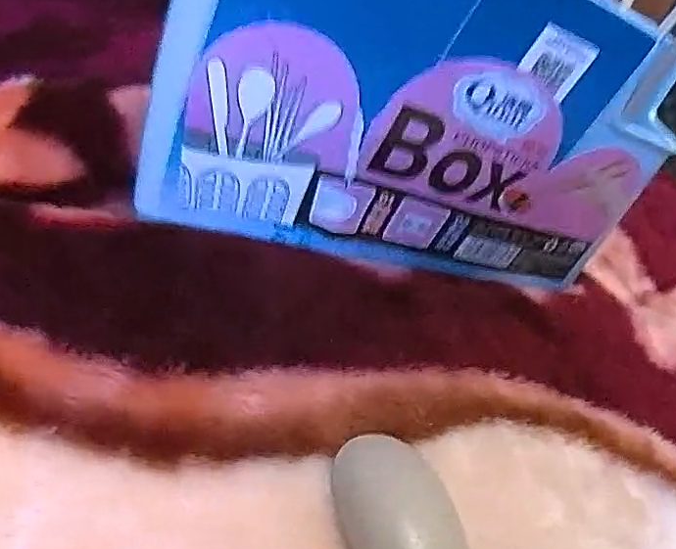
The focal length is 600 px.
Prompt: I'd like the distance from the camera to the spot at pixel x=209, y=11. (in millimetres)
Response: 158 mm

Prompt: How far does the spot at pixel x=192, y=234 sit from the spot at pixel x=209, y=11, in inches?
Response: 2.9 in

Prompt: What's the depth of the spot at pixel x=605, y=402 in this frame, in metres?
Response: 0.194 m

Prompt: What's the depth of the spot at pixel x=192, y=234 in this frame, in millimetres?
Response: 196 mm

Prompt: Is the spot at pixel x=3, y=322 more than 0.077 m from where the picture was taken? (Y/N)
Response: Y

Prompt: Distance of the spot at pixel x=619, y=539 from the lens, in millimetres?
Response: 149 mm

